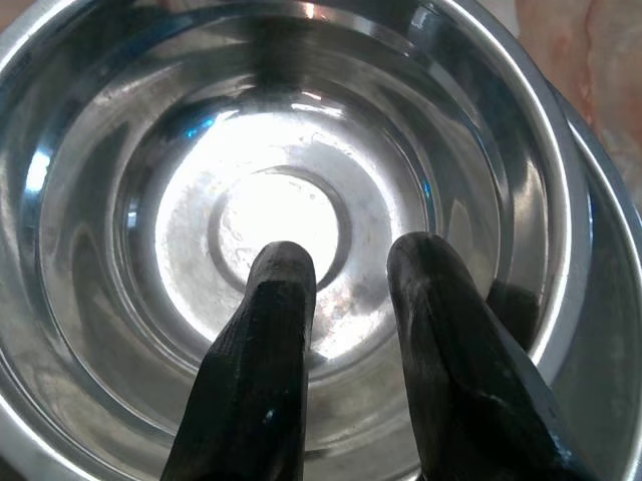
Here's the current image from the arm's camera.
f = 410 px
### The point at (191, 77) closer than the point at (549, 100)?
no

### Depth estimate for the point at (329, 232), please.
5.5 inches

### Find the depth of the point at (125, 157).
4.9 inches

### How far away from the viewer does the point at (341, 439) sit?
3.8 inches

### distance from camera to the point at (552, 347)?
3.6 inches

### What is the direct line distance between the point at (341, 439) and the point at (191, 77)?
4.4 inches

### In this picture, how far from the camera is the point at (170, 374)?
4.4 inches

